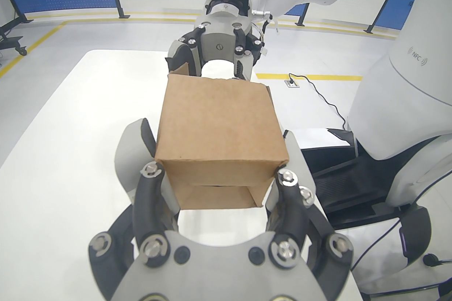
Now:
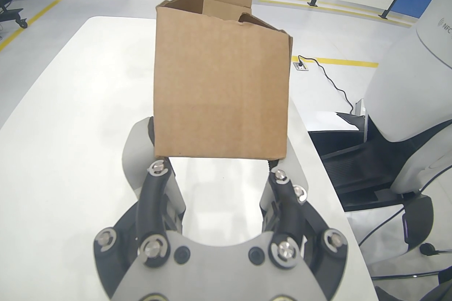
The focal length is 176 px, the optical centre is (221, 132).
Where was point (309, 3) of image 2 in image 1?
[297, 23]
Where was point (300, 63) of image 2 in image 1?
[291, 81]
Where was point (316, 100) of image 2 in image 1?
[309, 116]
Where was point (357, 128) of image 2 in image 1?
[348, 144]
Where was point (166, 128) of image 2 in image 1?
moved
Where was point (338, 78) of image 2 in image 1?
[329, 93]
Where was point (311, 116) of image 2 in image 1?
[303, 133]
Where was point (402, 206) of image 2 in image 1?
[398, 219]
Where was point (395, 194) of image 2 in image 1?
[391, 207]
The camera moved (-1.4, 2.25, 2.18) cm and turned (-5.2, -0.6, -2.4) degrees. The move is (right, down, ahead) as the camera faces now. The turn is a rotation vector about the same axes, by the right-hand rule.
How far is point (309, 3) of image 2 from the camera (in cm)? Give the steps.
Same point in image 1: (297, 23)
Lens distortion: too large to triangulate
Estimated depth ≈ 282.9 cm
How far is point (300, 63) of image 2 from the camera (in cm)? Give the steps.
Same point in image 1: (291, 81)
Lens distortion: small
With the camera's turn undone = (291, 81) rotated by (5.2, 0.6, 2.4) degrees = (298, 66)
Disparity in y = 66 - 63 = 3 px, too small to triangulate
Estimated depth ≈ 167.5 cm
